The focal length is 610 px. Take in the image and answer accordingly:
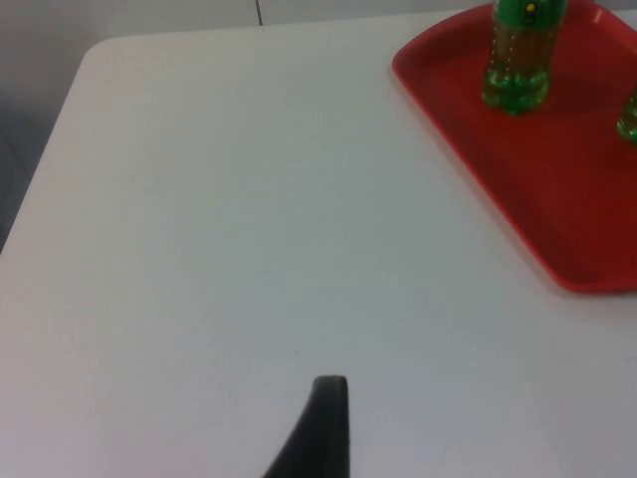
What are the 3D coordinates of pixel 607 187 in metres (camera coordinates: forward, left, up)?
(0.527, -0.244, 0.053)

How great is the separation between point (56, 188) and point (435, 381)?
0.40 meters

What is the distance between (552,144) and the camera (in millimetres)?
566

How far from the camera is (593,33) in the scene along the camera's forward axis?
0.67 meters

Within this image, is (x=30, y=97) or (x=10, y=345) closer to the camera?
(x=10, y=345)

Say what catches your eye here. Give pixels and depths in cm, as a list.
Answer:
- tray (518, 199): 52.6 cm

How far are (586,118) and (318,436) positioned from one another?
22.76 inches

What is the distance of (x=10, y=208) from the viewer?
0.96 meters

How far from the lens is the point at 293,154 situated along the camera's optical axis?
0.59 meters

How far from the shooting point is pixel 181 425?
41.9 cm

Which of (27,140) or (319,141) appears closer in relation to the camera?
(319,141)

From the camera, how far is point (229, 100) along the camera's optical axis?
2.144 ft

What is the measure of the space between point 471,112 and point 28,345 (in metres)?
0.45

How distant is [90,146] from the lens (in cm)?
62.1

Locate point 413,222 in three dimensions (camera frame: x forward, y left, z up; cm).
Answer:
(52.0, -7.8, 2.4)

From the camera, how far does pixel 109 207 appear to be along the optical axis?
0.56 meters

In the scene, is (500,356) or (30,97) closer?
(500,356)

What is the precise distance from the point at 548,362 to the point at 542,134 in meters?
0.24
